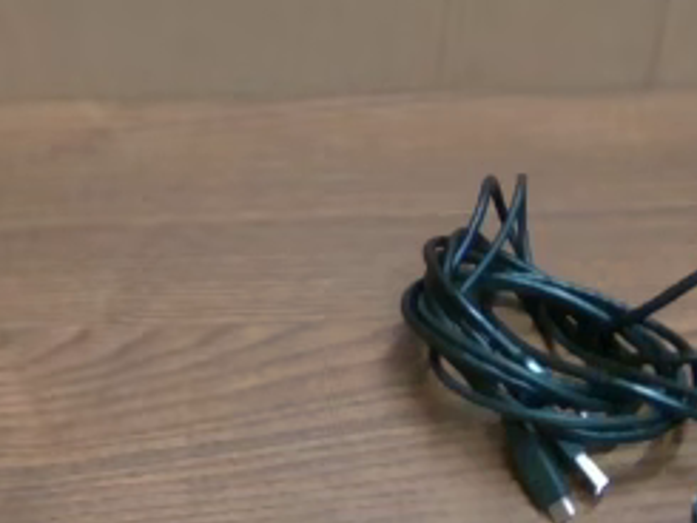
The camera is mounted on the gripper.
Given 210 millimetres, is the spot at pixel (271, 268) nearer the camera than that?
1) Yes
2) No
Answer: 2
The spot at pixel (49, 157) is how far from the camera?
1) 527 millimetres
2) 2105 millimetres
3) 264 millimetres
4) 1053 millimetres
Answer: 1
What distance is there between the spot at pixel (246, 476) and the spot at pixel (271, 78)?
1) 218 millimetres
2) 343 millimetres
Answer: 2
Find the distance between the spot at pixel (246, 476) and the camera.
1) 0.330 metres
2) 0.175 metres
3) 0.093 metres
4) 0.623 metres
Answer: 1
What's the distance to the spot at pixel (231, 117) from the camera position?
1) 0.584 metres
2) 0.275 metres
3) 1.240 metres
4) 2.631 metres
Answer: 1
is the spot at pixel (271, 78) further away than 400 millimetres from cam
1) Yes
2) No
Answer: 1
